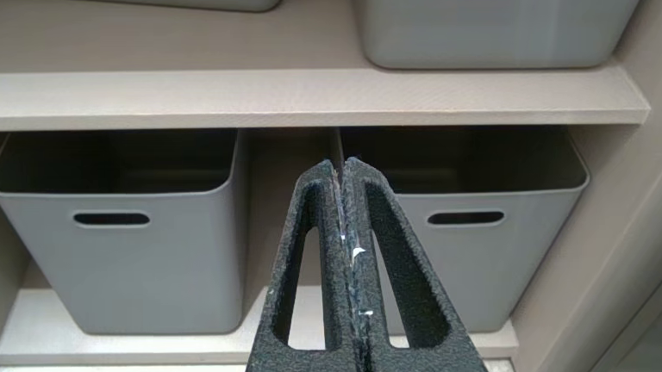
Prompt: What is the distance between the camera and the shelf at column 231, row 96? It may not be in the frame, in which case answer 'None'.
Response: Approx. 19.5 in

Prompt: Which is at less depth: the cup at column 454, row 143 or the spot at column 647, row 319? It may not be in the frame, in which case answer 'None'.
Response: None

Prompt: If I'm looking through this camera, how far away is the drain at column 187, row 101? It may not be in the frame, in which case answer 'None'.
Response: None

